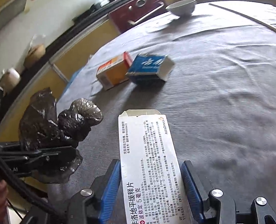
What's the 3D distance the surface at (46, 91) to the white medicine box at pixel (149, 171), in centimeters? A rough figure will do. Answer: 16 cm
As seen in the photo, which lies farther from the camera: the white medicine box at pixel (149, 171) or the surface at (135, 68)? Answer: The surface at (135, 68)
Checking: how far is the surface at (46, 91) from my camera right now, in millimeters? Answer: 178 mm
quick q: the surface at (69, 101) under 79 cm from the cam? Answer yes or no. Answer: Yes
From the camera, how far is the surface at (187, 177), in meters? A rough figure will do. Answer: 0.10 m
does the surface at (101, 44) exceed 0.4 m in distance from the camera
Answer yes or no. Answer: Yes
